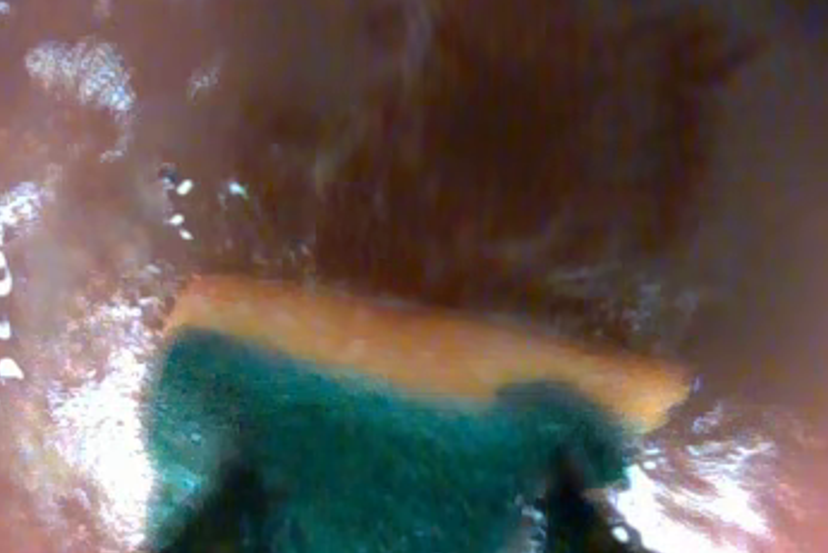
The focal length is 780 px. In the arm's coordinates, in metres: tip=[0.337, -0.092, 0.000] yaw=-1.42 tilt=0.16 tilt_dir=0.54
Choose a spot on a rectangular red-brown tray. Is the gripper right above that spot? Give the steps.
Rectangular red-brown tray: pixel (776, 159)
Where the gripper would land: (390, 506)
Error right in the picture ≈ 0.041 m
Error up in the picture ≈ 0.043 m
Picture right, in the arm's axes = (cos(yaw), sin(yaw)) = (cos(-1.42), sin(-1.42)) = (0.150, -0.989)
Picture up, in the arm's axes = (-sin(yaw), cos(yaw)) = (0.989, 0.150)
Move = error right × picture right + error up × picture up = 0.041 × (0.150, -0.989) + 0.043 × (0.989, 0.150) = (0.049, -0.034) m
New position = tip + move = (0.337, -0.092) + (0.049, -0.034) = (0.386, -0.126) m
Length of the move = √(0.049² + (-0.034)²) = 0.060 m
Lined up (within 0.02 m)? 0.060 ≥ 0.02, so no
